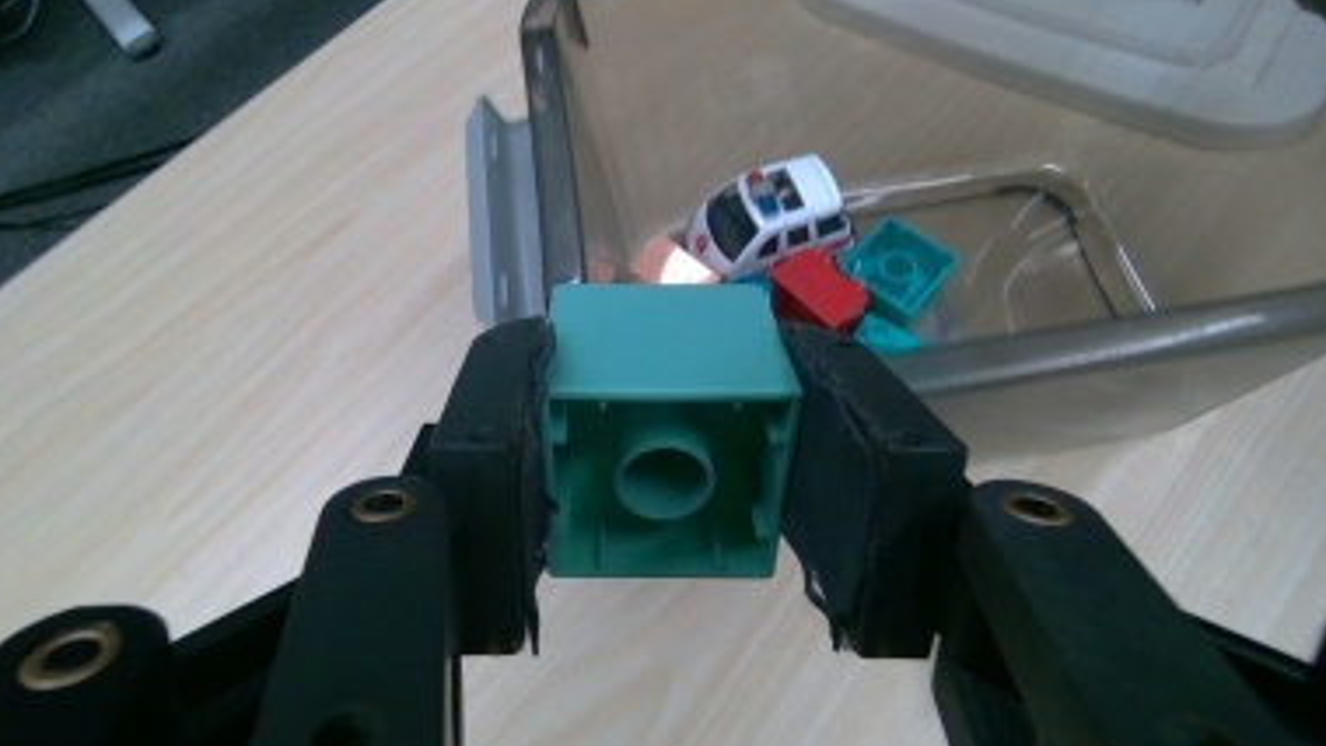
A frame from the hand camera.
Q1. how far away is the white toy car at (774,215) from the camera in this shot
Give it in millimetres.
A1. 285 millimetres.

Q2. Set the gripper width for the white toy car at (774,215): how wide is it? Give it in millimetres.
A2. 35 millimetres.

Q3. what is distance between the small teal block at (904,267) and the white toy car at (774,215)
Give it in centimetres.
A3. 6 centimetres.

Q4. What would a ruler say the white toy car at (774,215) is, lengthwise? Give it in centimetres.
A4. 6 centimetres.

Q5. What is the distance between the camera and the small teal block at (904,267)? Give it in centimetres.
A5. 29 centimetres.

